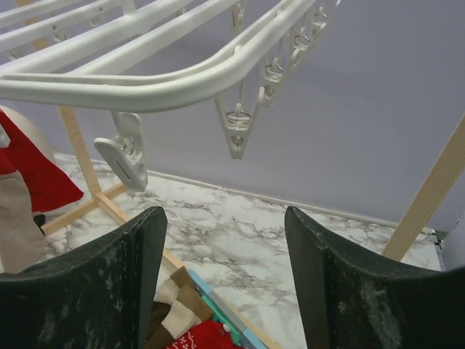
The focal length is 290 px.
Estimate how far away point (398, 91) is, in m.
0.508
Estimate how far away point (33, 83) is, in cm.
17.4
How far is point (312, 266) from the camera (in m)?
0.093
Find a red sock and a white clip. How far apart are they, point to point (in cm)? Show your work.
Red sock: at (208, 334), depth ≈ 42.9 cm
White clip: at (121, 152), depth ≈ 17.3 cm
Offset in the image plane ≈ 25.7 cm
Depth offset = 42.9 − 17.3 = 25.6 cm
Straight-line distance = √(offset in the image plane² + depth offset²) = √(25.7² + 25.6²) = 36.3 cm
